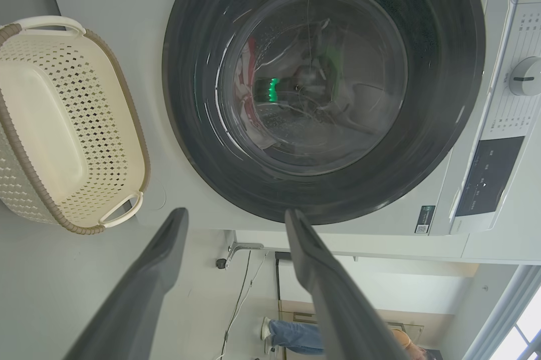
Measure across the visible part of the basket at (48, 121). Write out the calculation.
True size: about 29.0 cm
Edge pixels: (4, 26), (100, 231)
Size in pixels = sqrt((100 - 4)^2 + (231 - 26)^2) = 226 px
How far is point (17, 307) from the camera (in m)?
0.39
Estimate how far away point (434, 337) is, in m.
3.48
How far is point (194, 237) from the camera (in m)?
1.11
